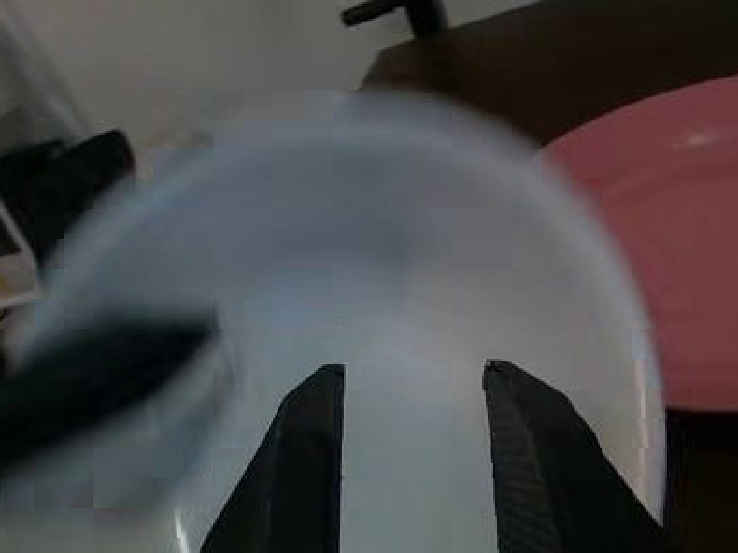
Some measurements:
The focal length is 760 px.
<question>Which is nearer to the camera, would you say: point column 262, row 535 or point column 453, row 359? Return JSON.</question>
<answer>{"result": "point column 262, row 535"}</answer>
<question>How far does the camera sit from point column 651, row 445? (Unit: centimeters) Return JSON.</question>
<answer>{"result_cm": 12.4}</answer>
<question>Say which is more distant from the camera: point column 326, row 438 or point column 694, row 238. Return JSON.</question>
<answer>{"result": "point column 694, row 238"}</answer>
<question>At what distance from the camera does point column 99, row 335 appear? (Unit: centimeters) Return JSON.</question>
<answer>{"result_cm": 17.6}</answer>
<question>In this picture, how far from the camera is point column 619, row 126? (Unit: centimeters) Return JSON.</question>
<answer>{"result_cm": 34.3}</answer>
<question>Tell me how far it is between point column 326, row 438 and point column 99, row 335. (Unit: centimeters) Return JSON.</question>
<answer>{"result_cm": 10.9}</answer>
